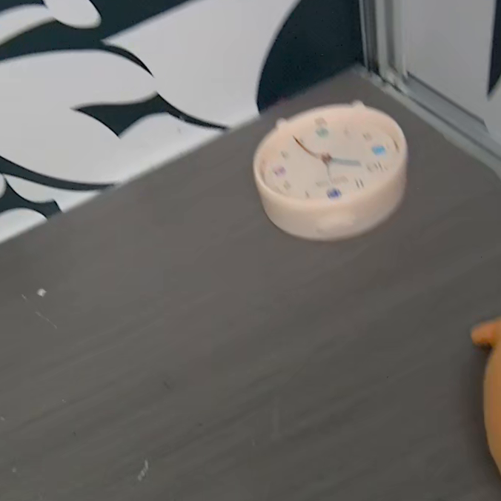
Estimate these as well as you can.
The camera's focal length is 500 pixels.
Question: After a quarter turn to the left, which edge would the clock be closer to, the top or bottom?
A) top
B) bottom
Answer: A

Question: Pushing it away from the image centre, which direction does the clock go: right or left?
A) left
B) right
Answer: B

